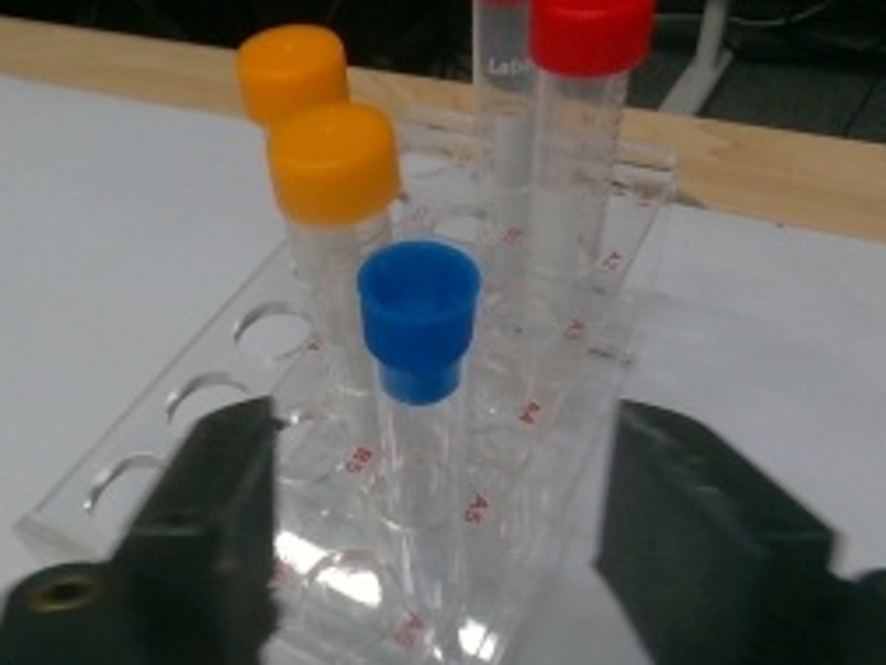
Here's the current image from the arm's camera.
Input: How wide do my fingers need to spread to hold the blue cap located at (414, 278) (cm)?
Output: Maybe 1.4 cm.
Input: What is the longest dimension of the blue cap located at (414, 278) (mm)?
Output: I make the blue cap located at (414, 278) about 23 mm.
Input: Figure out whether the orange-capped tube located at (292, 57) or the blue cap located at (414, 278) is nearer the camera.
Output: Closer: the blue cap
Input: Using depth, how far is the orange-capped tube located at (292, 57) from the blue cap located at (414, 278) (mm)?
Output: Looks like 63 mm.
